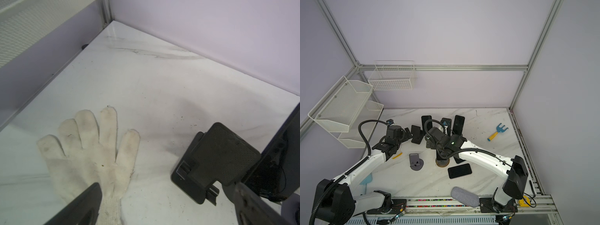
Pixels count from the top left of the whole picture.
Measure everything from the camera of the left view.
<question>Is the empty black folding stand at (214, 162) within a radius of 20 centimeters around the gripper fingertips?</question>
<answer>yes</answer>
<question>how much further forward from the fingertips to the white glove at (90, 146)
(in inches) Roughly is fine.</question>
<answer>5 inches</answer>
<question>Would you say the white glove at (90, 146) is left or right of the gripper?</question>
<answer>left</answer>
